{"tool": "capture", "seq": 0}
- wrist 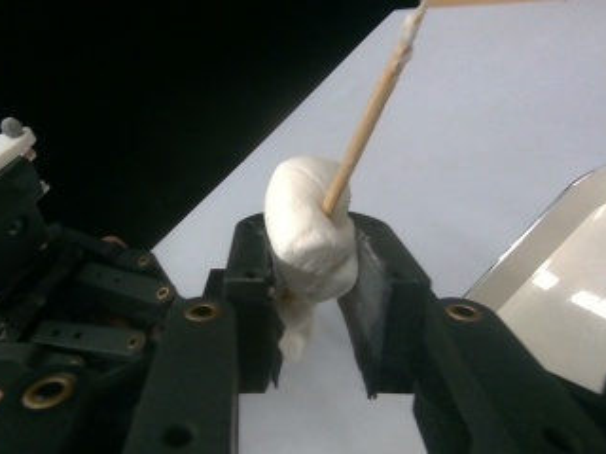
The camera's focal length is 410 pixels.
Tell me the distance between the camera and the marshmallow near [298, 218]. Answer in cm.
9.0cm.
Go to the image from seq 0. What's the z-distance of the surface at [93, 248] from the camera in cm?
20.4cm.
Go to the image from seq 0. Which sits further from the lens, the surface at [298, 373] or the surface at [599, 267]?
The surface at [298, 373].
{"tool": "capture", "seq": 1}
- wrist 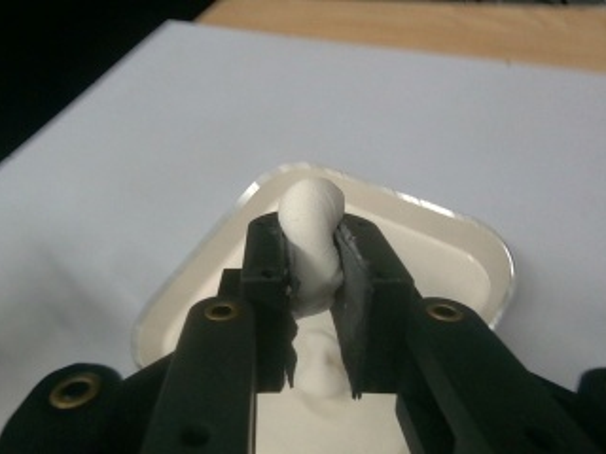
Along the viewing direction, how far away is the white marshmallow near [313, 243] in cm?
9.6cm.
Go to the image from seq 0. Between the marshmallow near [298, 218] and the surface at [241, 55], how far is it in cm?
93.5cm.
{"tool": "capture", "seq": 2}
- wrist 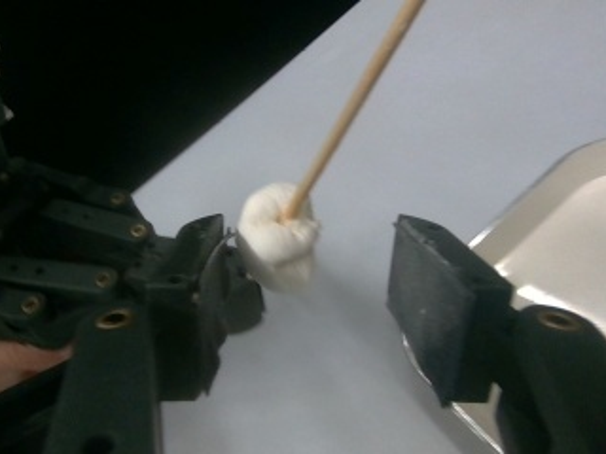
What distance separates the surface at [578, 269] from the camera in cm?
19.1cm.
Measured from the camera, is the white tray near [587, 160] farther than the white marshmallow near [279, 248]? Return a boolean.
True
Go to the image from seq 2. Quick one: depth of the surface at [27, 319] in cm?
11.7cm.
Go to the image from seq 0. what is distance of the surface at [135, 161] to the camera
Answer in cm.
95.5cm.
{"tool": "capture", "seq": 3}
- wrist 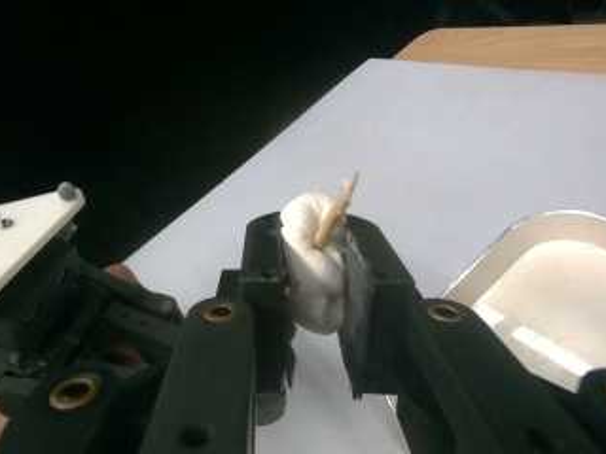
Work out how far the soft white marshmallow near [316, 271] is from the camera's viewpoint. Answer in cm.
8.9cm.
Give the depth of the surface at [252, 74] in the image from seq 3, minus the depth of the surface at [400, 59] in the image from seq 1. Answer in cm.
70.3cm.
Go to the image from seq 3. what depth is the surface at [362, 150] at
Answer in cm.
40.3cm.
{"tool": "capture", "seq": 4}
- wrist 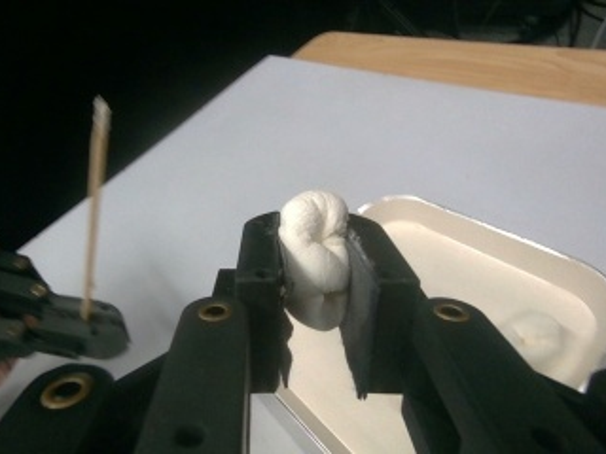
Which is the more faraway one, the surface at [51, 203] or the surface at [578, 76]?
The surface at [51, 203].
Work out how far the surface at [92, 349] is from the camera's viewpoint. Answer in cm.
18.1cm.
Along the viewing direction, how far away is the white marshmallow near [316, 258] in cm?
9.0cm.
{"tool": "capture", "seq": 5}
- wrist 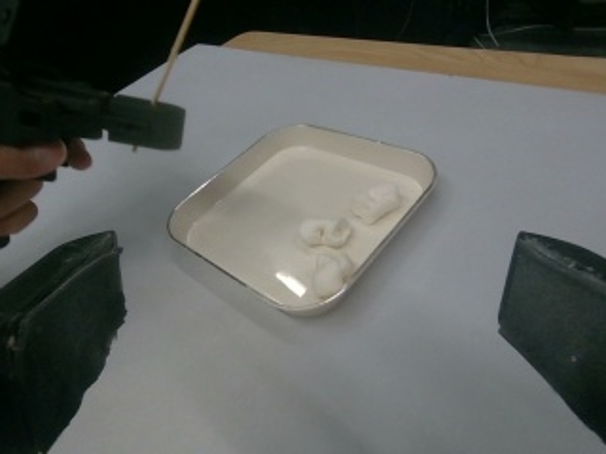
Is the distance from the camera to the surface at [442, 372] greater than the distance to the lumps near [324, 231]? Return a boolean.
False
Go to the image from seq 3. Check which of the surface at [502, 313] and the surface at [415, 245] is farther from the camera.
The surface at [415, 245].
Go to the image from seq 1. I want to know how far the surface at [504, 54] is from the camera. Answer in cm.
31.4cm.
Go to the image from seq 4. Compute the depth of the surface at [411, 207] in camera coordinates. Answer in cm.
27.7cm.
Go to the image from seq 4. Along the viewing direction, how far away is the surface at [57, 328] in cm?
17.9cm.
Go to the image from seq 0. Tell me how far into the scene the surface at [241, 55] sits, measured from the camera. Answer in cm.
92.8cm.
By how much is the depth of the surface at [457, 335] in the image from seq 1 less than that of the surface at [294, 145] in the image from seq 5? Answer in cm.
28.6cm.
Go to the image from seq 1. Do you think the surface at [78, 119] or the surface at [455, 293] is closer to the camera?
The surface at [455, 293].
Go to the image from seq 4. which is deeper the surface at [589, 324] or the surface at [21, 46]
The surface at [21, 46].
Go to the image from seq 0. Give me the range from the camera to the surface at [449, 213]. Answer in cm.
26.6cm.
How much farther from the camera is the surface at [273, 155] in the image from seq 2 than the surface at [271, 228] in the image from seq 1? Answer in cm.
25.3cm.
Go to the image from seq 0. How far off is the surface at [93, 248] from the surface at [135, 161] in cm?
82.4cm.
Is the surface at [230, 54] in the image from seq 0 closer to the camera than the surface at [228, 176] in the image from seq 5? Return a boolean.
False
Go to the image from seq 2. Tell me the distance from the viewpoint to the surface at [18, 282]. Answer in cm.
12.3cm.
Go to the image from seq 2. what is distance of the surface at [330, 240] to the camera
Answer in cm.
26.8cm.
